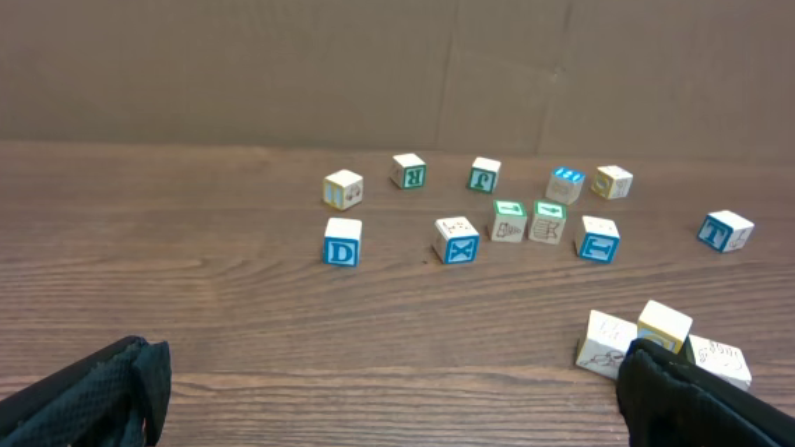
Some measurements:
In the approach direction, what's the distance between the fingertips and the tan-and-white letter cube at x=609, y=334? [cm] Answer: 16.3 centimeters
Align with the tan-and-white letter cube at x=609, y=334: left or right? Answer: right
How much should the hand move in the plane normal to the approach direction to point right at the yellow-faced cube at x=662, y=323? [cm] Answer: 20.0 centimeters to the right / 14.1 centimeters down
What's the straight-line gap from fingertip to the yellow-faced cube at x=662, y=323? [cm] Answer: 30.1 centimeters
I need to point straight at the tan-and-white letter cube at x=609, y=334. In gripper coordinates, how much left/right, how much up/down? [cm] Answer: 15.6 centimeters to the right / 14.0 centimeters down
